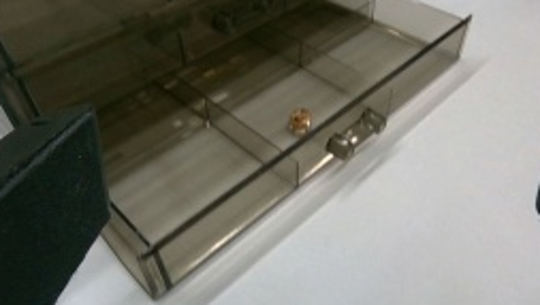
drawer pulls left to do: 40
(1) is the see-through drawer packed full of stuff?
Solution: no, it's mostly empty
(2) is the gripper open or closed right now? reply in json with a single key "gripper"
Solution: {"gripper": "open"}
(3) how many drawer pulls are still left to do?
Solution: 40 drawer pulls
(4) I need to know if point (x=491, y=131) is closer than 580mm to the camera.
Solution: Yes
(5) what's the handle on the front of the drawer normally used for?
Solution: pulling the drawer open or shut
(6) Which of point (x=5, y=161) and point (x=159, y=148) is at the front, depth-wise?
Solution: Point (x=5, y=161)
